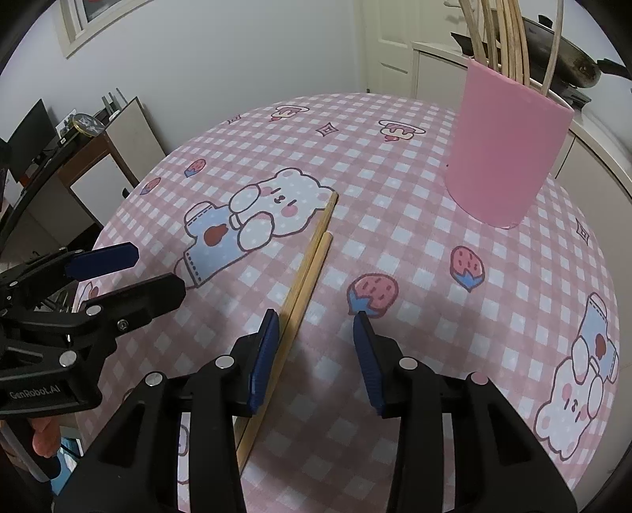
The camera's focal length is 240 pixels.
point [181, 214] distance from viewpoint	8 inches.
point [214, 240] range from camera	7 inches.
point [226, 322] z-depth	5 inches.
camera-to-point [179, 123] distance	45 inches.
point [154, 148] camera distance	40 inches.
